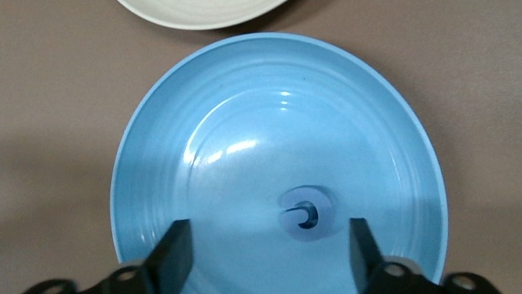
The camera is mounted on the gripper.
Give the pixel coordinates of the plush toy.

This image doesn't seem to have a plush toy in it.

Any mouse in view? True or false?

false

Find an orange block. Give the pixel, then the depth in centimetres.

I can't see the orange block here.

